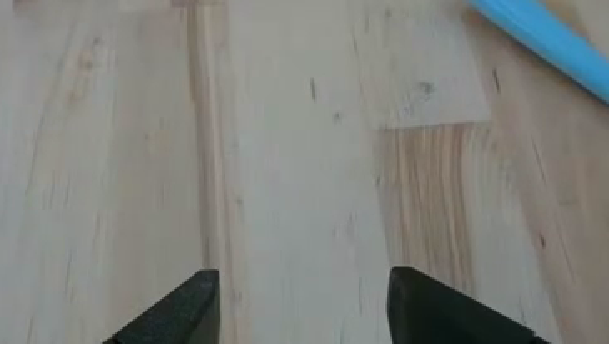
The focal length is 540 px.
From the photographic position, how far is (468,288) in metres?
0.16

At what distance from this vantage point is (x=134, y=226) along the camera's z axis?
0.17 metres

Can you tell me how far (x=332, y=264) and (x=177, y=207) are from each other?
5.3 centimetres

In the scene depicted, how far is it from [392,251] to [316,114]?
0.06 meters

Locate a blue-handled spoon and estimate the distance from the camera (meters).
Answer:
(586,57), 0.192 meters

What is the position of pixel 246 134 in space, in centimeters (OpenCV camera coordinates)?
(-2.0, -1.3, 18.5)

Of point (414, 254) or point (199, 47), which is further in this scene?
point (199, 47)

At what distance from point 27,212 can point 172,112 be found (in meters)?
0.06

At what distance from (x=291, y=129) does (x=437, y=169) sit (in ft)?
0.17

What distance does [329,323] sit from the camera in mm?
156

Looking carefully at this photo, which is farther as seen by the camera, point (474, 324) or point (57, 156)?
point (57, 156)

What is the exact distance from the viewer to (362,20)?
210 millimetres

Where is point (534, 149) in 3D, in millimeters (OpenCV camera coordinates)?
(75, -7, 185)

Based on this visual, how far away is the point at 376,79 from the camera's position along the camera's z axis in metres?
0.20

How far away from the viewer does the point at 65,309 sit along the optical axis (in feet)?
0.51

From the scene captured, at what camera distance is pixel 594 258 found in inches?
6.61

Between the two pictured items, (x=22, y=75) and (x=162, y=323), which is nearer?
(x=162, y=323)

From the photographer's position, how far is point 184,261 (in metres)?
0.16
